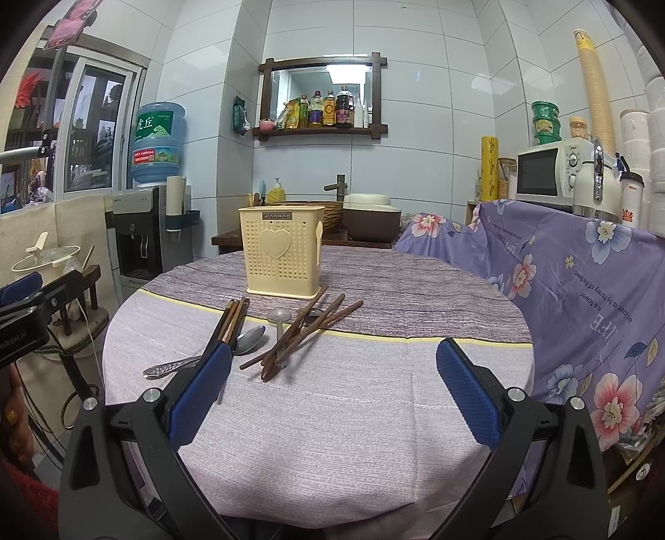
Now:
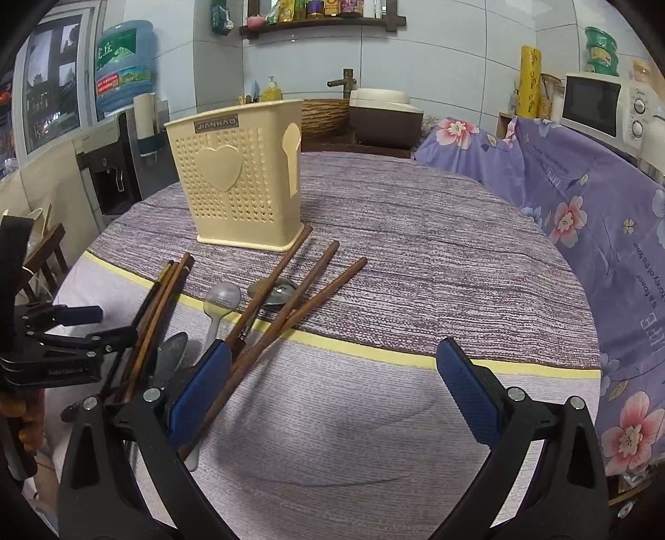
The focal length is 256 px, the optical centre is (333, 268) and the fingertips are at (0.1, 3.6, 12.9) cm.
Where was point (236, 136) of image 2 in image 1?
[289, 225]
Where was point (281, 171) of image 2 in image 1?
[313, 249]
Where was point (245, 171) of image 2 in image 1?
[292, 247]
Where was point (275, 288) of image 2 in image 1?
[311, 311]
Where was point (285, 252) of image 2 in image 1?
[311, 299]
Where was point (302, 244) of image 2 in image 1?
[321, 296]
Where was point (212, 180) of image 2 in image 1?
[268, 250]
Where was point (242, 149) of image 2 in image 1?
[292, 233]
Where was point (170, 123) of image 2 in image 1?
[244, 210]
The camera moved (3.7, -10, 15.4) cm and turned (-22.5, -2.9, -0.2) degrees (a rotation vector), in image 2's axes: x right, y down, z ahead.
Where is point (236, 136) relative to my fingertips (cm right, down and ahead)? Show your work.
Match in image 1: (289, 225)
Lens distortion: too large to triangulate
Depth: about 19.6 cm
Right of the camera: about -8.7 cm
Down from the camera: about -11.8 cm
Offset = (right, down, depth) - fingertips = (-8.7, -11.8, 19.6) - (0.1, 3.6, 12.9) = (-8.8, -15.4, 6.7) cm
Is that point where the fingertips would close? no
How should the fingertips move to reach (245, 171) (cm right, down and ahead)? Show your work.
Match in image 1: (292, 247)
Lens distortion: too large to triangulate
Depth: about 21.9 cm
Right of the camera: about -8.3 cm
Down from the camera: about -9.1 cm
Offset = (right, down, depth) - fingertips = (-8.3, -9.1, 21.9) - (0.1, 3.6, 12.9) = (-8.4, -12.7, 9.0) cm
Is that point where the fingertips would close? no
